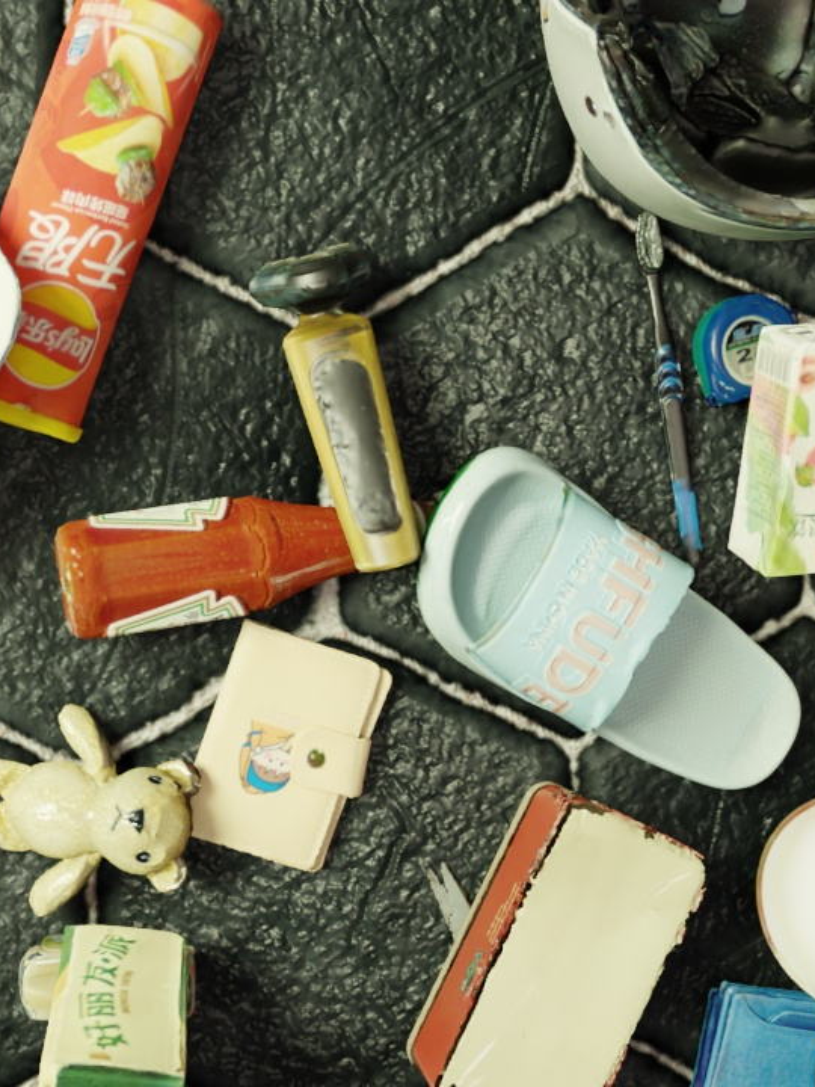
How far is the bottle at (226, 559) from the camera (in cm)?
68.3
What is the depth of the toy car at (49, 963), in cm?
70.6
